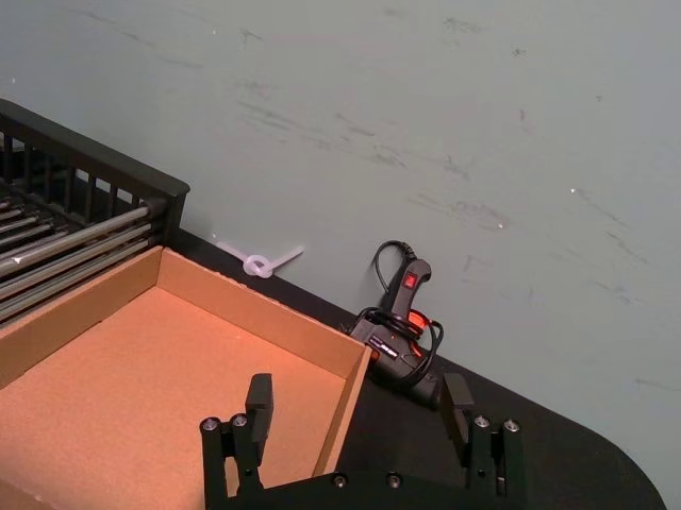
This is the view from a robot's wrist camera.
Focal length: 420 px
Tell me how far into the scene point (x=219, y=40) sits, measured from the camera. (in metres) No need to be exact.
It's roughly 0.38 metres from the lens.

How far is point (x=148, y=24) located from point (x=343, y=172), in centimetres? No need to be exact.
Close to 24 centimetres.

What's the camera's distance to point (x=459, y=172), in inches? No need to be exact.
Approximately 14 inches.

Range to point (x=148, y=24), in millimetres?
It's roughly 401 millimetres from the lens.

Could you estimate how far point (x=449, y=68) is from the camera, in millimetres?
It's roughly 336 millimetres from the lens.

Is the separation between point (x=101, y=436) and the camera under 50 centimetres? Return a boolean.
True

